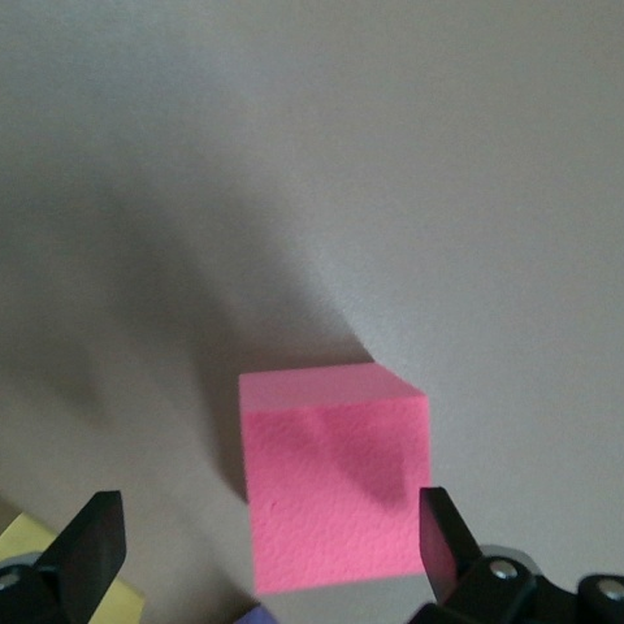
Horizontally in the camera view, the space between the yellow block at (26, 536) and the pink block at (336, 436) lies on which side of the pink block at (336, 436), right or left?
left
Which side of the image centre is crowded by the yellow block at (26, 536), left or right?
left
